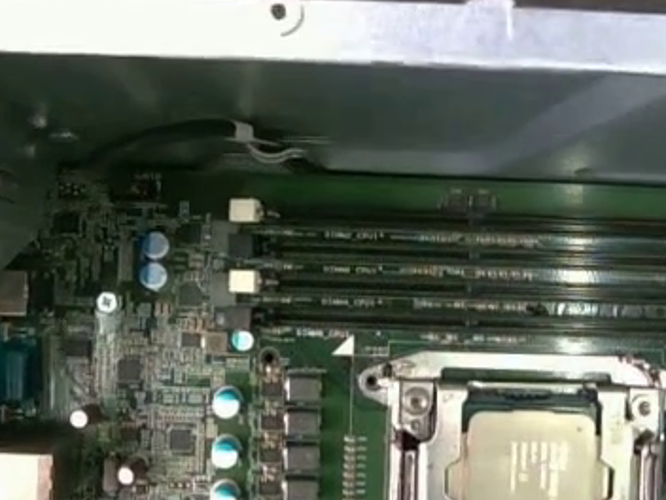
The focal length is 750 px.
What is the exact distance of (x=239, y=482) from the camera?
0.226m

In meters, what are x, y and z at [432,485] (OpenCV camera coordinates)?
(0.030, 0.071, 0.224)

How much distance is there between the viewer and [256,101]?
0.533 feet

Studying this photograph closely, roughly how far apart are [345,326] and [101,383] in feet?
0.252

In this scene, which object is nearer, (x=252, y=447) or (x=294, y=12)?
(x=294, y=12)

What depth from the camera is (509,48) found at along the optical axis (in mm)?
84

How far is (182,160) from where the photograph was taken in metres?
0.218

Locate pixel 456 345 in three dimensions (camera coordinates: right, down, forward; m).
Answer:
(0.038, 0.029, 0.232)

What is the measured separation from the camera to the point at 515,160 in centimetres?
20.7

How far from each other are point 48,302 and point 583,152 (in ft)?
0.517

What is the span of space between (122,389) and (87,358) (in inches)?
0.55

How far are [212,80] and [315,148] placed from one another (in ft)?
0.217

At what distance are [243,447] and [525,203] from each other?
11.4cm

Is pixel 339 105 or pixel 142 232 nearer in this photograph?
pixel 339 105

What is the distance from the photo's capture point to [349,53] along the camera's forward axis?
0.082 meters

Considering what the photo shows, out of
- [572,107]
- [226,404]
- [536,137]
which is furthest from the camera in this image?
[226,404]

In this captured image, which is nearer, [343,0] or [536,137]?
[343,0]

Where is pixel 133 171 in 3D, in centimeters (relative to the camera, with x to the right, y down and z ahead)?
(-6.1, -2.4, 22.5)

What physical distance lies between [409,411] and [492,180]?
0.074 m

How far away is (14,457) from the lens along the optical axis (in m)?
0.192

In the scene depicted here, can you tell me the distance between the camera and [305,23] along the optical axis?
3.22 inches

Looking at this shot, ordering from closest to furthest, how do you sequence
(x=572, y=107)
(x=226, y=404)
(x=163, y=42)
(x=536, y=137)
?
1. (x=163, y=42)
2. (x=572, y=107)
3. (x=536, y=137)
4. (x=226, y=404)

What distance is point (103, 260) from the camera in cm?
22.5
